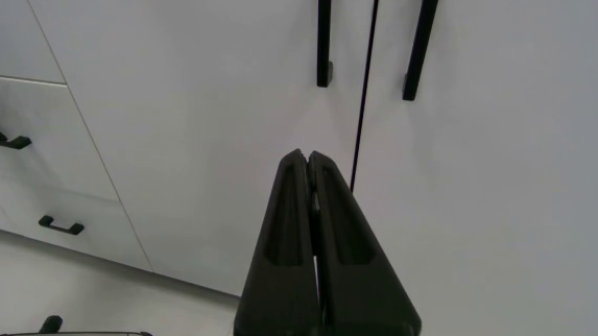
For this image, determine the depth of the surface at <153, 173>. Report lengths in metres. 0.502 metres
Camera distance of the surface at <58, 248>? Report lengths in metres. 0.859 metres
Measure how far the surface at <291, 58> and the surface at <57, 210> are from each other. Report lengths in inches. 23.6 inches
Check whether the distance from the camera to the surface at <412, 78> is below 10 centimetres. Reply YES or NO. NO
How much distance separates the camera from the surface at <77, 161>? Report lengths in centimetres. 53.5 centimetres
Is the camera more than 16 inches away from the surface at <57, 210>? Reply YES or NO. YES
